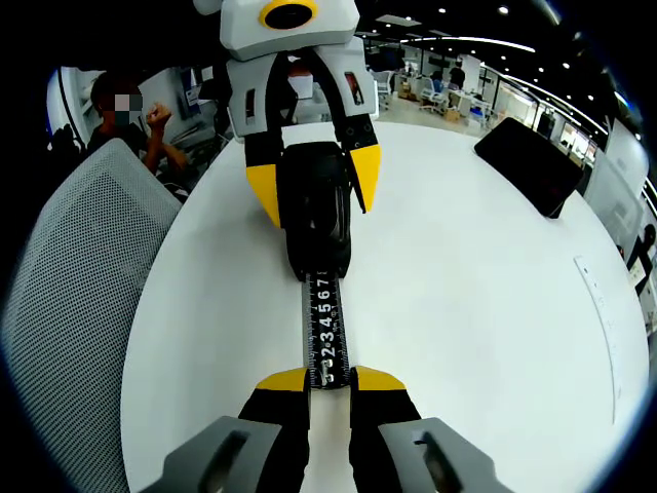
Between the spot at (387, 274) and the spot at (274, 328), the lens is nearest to the spot at (274, 328).
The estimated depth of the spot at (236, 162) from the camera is thirty-three centimetres.
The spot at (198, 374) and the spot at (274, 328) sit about seven centimetres from each other.
